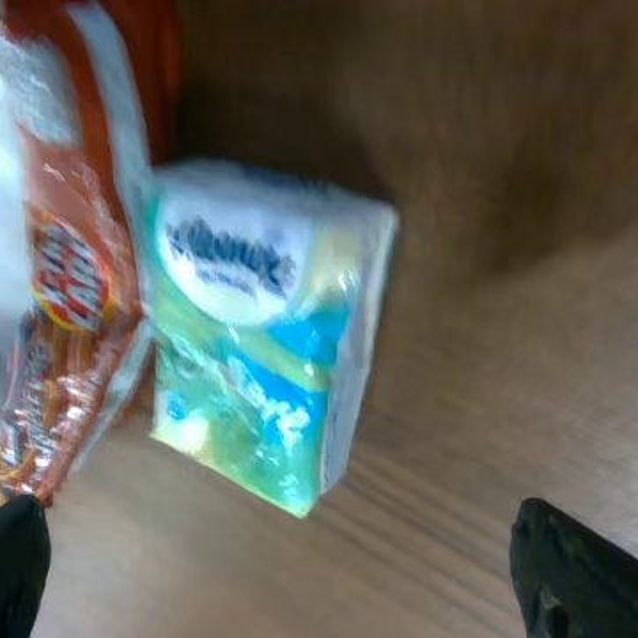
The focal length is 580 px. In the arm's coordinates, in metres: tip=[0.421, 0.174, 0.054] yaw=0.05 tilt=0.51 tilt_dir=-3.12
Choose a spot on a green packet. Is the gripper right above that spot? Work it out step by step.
Green packet: at (268, 245)
Spot straight below the gripper: (395, 373)
Offset right in the image ~ -0.017 m
Offset up in the image ~ 0.039 m
Image right, in the arm's axes = (cos(yaw), sin(yaw)) = (cos(0.05), sin(0.05)) = (0.999, 0.050)
Image up, in the arm's axes = (-sin(yaw), cos(yaw)) = (-0.050, 0.999)
Move = offset right * image right + offset up * image up = -0.017 * (0.999, 0.050) + 0.039 * (-0.050, 0.999) = (-0.019, 0.038) m
New position = tip + move = (0.421, 0.174) + (-0.019, 0.038) = (0.402, 0.212) m
Distance to move = sqrt((-0.019)**2 + 0.038**2) = 0.042 m
Lined up (within 0.02 m)? 0.042 >= 0.02, so no
